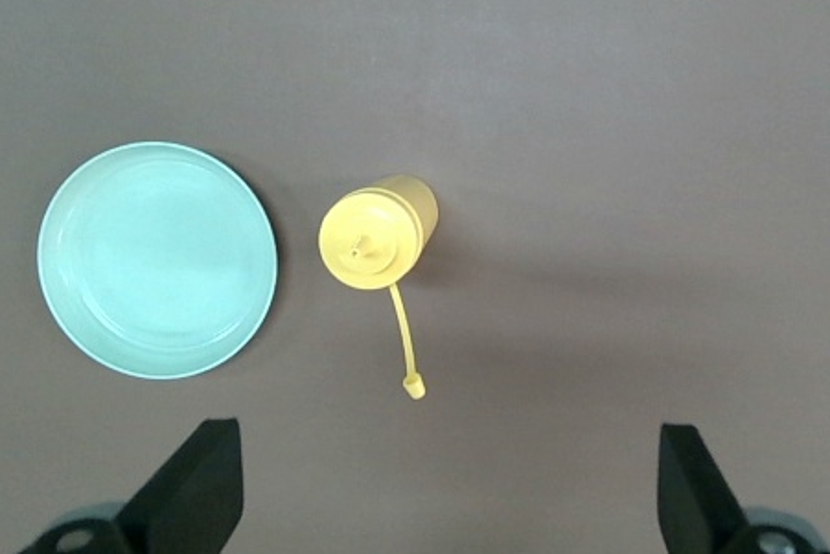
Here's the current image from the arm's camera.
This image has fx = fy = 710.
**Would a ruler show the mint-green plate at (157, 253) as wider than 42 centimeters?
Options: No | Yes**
No

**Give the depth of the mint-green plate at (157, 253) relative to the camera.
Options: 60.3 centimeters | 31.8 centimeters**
60.3 centimeters

